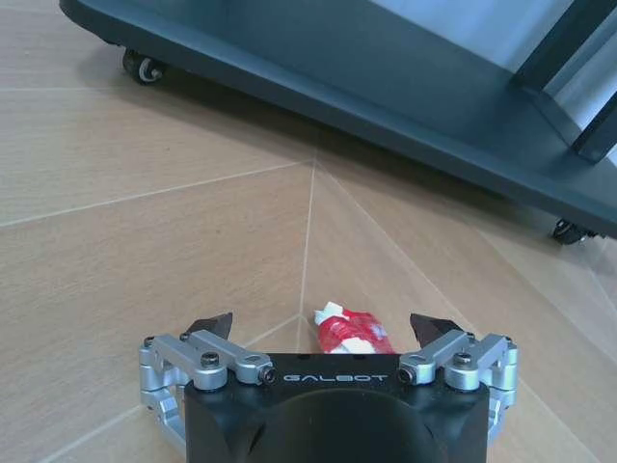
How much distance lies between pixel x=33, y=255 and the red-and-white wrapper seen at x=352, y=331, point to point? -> 20.0 centimetres.
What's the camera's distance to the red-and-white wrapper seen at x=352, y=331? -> 23.8 centimetres.
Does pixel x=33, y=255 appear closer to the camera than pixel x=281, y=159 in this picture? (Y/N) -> Y.
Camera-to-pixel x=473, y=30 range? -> 70.7 centimetres.
